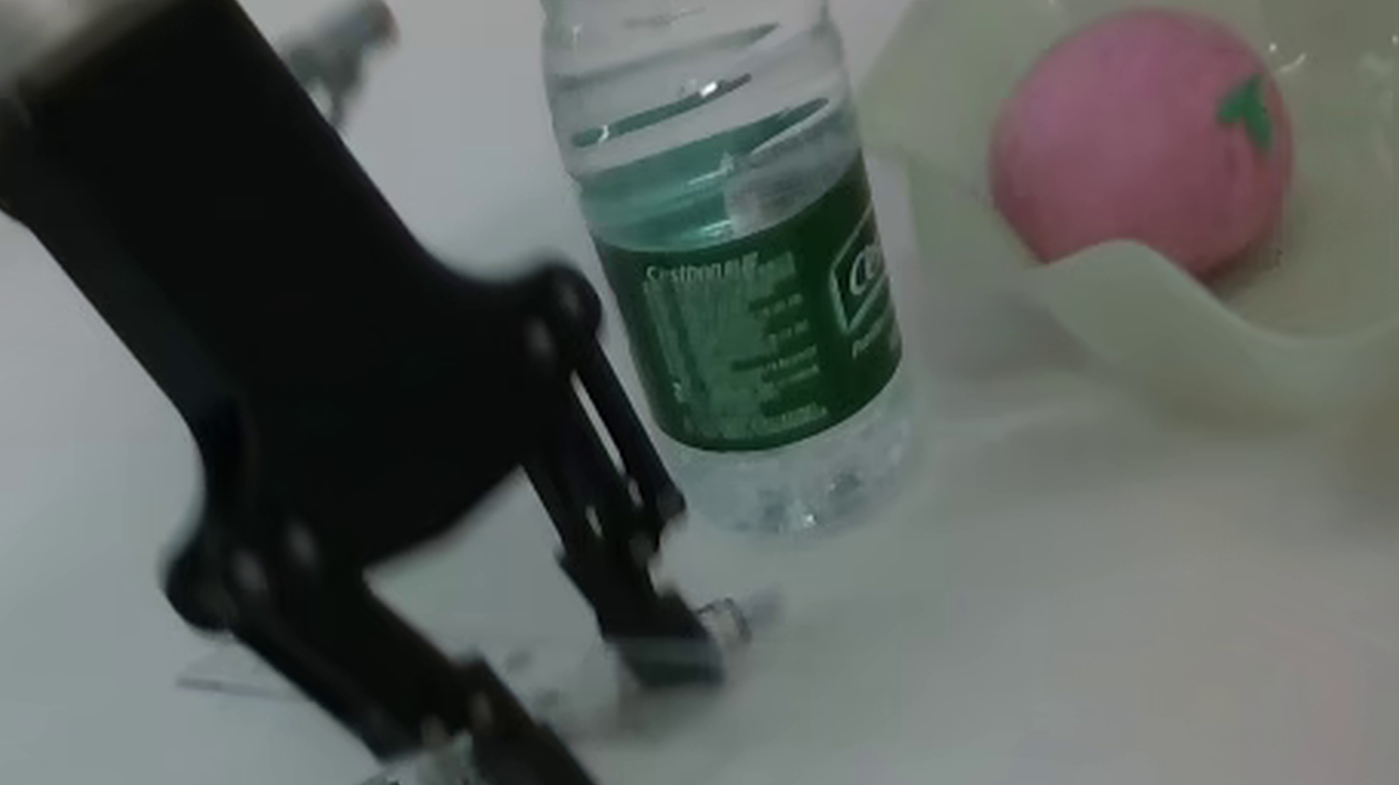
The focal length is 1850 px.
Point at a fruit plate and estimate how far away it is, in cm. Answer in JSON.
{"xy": [1201, 363], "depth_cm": 38.8}
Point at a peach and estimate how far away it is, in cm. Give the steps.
Pixel: (1136, 142)
Opposite edges: (997, 122), (1289, 157)
Size in pixels = √((1289 - 997)² + (157 - 122)²) = 294 px
True size ≈ 6.5 cm
Distance from the camera = focal length × true size / size in pixels = 1850 × 6.5 / 294 = 40.9 cm
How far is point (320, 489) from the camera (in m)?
0.305
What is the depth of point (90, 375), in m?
0.602
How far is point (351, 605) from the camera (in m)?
0.310
